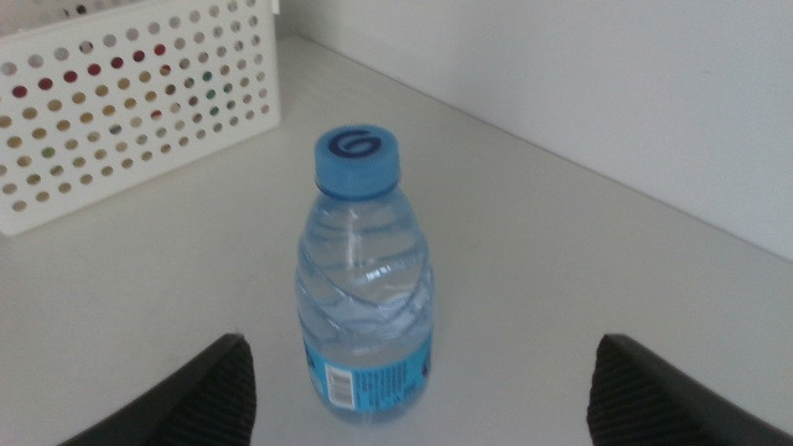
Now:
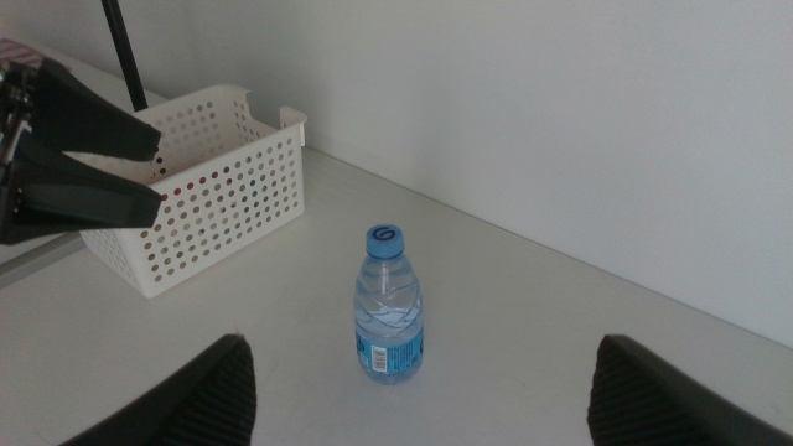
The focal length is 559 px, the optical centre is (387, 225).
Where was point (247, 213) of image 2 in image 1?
[177, 114]
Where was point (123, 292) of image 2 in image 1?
out of view
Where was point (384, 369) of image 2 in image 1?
[351, 405]
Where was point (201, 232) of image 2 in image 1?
[93, 136]
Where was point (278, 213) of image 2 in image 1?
[234, 120]
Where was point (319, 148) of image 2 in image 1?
[320, 39]
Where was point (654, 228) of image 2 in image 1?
out of view
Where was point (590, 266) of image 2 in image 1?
[725, 237]
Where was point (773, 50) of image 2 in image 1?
out of view
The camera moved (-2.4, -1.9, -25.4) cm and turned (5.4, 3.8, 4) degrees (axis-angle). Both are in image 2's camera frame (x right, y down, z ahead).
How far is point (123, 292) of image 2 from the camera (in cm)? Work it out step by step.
Same point in image 1: out of view, so can't triangulate
Depth by eye ~ 64.8 cm
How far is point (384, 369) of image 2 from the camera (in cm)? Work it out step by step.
Same point in image 1: (351, 405)
Lens distortion: small
Corrected for the turn = (351, 405) rotated by (-5.4, -3.8, -4) degrees = (327, 470)
Shift in y = 470 - 369 = 101 px
Pixels from centre = 470 - 225 = 245 px
Depth = (focal length * move down - pixels from centre * move ahead) / shift = (559 * (-1.9) - 245 * (-25.4)) / 101 = (-1062.1 - (-6223)) / 101 = 5160.9 / 101 = 51.1 cm
